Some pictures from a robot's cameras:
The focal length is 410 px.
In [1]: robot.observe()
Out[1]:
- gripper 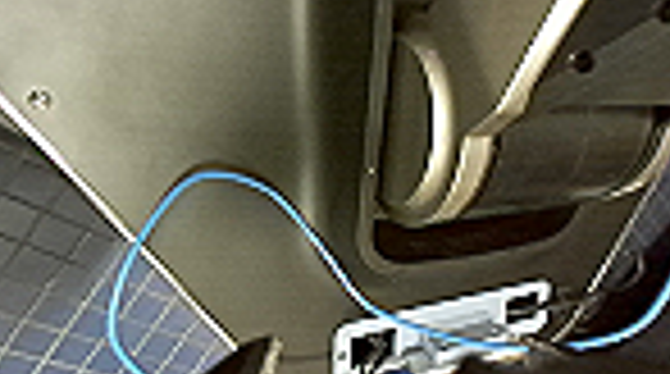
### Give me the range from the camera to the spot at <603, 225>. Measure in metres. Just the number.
0.396

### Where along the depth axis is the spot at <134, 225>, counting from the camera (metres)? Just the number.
0.239

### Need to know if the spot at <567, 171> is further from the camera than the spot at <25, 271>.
No.

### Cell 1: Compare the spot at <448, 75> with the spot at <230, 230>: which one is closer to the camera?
spot at <448, 75>

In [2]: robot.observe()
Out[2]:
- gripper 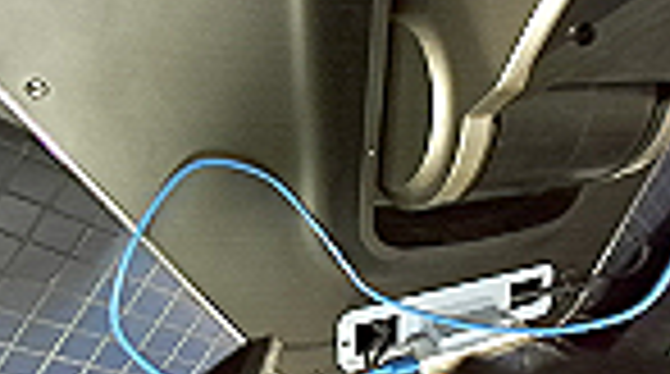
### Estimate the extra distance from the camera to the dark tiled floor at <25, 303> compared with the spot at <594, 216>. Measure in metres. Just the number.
0.150

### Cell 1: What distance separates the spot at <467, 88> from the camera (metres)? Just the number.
0.196

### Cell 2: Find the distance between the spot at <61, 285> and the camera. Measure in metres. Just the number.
0.550

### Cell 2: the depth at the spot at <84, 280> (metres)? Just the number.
0.559

